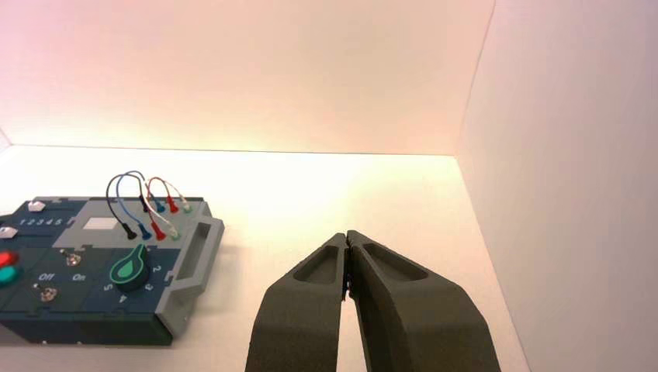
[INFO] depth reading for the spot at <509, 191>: 511 millimeters
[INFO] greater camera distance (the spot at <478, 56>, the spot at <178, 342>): the spot at <478, 56>
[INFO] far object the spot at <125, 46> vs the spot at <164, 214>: the spot at <125, 46>
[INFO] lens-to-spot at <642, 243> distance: 292 millimeters
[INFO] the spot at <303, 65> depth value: 655 millimeters
